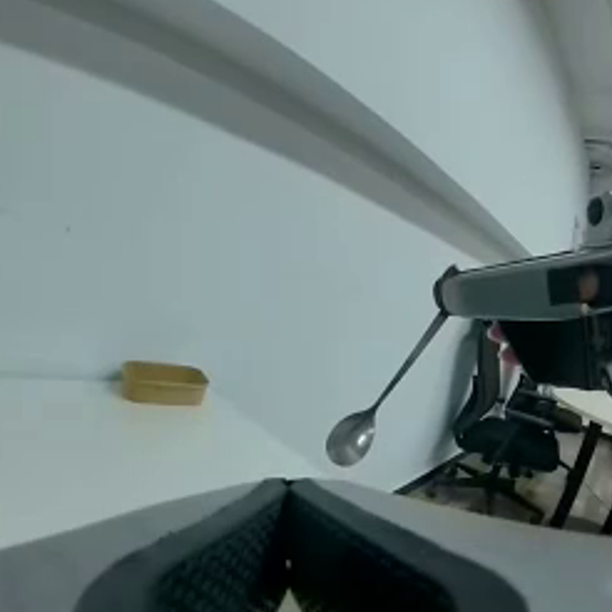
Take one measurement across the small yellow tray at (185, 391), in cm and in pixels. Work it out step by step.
True size ≈ 16.2 cm
Edges: (124, 381), (208, 388)
Size in pixels = √((208 - 124)² + (388 - 381)²) = 84 px
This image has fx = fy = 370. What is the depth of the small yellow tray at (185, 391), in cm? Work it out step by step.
Distance = focal length × true size / size in pixels = 370 × 16.2 / 84 = 71.4 cm
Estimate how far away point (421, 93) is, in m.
1.037
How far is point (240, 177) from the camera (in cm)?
84.1
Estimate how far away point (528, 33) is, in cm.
166.9
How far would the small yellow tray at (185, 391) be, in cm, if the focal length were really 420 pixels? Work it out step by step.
Distance = focal length × true size / size in pixels = 420 × 16.2 / 84 = 81.0 cm
